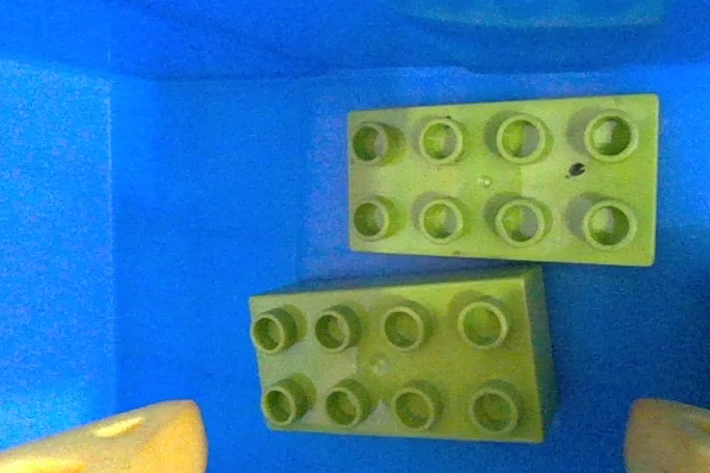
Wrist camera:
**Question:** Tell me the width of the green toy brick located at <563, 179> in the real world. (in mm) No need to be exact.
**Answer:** 31 millimeters

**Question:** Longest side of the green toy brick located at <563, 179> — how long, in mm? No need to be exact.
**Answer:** 63 millimeters

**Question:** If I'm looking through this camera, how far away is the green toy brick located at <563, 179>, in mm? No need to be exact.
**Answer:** 106 millimeters

